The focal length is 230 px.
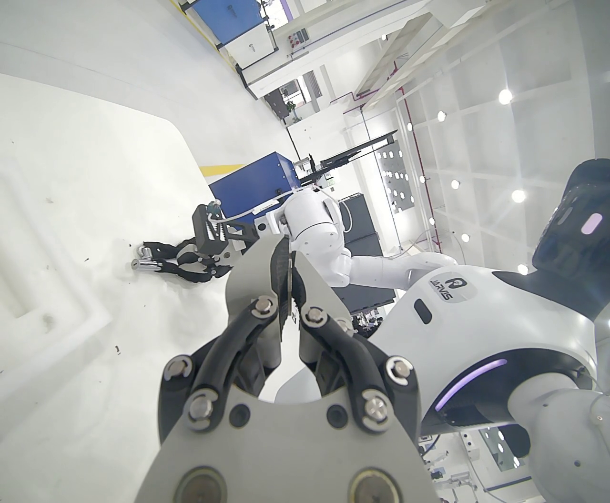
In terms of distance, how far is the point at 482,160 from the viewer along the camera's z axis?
446.9cm

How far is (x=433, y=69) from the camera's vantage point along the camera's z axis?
15.658 ft

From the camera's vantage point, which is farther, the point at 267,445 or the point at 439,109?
the point at 439,109

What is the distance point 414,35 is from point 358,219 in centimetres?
474.2

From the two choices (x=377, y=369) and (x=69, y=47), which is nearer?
(x=377, y=369)

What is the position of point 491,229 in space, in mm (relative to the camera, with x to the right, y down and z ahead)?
(4405, -557, 4822)

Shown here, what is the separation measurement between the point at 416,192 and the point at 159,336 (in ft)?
24.056

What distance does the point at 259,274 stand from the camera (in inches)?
4.30

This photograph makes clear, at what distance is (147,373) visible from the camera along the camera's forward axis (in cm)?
31.2

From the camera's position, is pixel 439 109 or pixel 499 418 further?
pixel 439 109

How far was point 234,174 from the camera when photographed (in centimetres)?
91.6

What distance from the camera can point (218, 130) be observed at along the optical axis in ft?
8.537

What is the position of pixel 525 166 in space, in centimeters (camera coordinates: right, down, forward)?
(410.5, -155.8, 370.1)

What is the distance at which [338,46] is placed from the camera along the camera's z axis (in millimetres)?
4243

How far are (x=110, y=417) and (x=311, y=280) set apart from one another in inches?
12.33

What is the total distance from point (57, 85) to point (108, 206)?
3.691ft

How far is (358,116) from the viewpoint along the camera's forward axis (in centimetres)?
651.3
